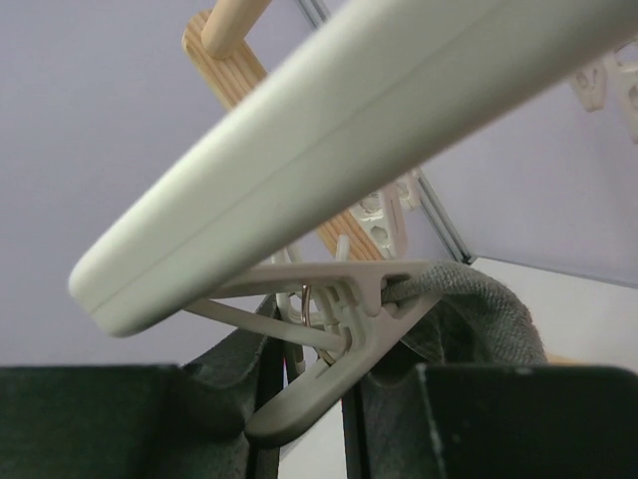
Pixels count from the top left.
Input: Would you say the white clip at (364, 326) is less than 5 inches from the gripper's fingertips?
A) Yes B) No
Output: A)
